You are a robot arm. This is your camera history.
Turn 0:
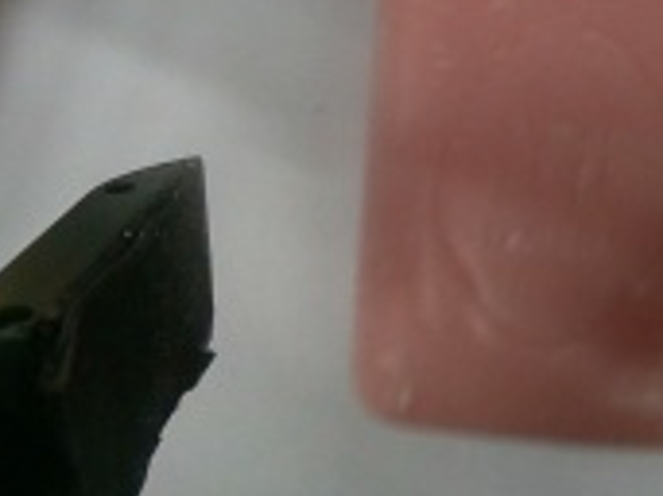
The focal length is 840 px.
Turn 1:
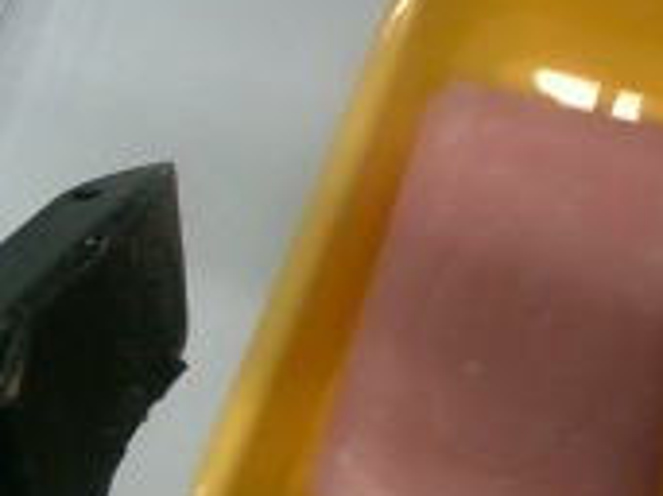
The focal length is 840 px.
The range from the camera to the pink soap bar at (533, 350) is 127 millimetres.
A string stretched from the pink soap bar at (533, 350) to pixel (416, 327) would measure 18 millimetres.
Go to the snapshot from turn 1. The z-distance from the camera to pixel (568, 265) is 128 millimetres.
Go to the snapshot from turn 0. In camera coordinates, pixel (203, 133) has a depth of 143 millimetres.
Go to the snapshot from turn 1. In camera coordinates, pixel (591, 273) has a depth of 126 millimetres.
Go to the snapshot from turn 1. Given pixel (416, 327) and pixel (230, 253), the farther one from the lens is pixel (230, 253).
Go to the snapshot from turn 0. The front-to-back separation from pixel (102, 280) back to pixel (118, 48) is 64 millimetres.
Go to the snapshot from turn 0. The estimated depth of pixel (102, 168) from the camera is 147 millimetres.
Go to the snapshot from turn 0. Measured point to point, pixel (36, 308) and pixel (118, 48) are 79 millimetres apart.
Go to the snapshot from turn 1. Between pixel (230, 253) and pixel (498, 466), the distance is 84 millimetres.
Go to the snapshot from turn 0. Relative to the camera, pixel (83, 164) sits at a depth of 147 millimetres.
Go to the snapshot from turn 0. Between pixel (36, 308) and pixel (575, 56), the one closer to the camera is pixel (36, 308).
